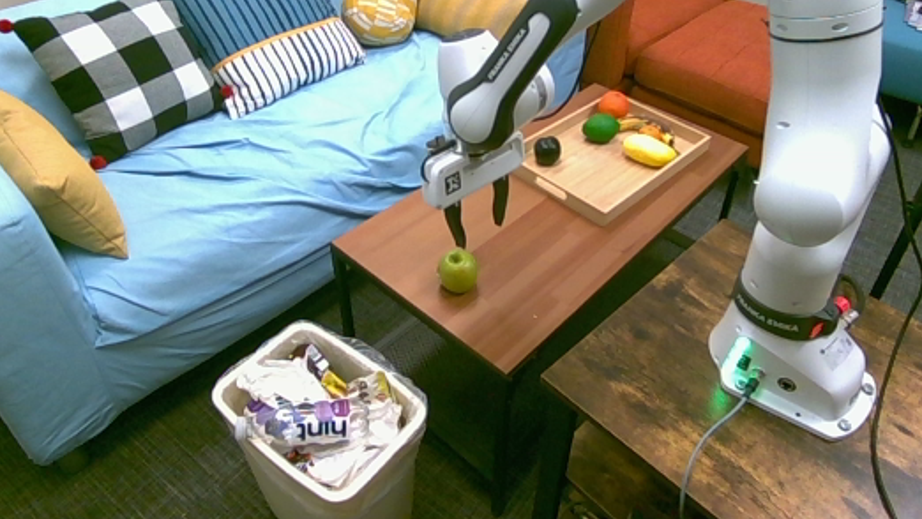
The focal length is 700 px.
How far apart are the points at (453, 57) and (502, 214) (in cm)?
31.3
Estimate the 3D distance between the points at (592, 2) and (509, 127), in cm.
19.7
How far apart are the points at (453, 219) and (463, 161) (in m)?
0.11
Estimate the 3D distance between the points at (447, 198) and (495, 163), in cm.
10.8
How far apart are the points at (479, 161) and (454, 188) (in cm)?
6.2
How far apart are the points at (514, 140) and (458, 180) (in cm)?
13.0
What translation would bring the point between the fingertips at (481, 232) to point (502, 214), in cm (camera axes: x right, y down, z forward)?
3.6, -2.9, 1.0
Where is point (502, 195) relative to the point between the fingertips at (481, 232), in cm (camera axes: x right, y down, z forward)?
3.6, -6.3, -0.4
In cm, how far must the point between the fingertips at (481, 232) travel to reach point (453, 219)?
7.6
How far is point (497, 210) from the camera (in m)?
1.20
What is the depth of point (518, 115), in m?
0.94
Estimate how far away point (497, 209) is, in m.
1.20
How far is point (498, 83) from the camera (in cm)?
89.2
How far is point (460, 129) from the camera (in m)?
0.94
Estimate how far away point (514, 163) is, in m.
1.17
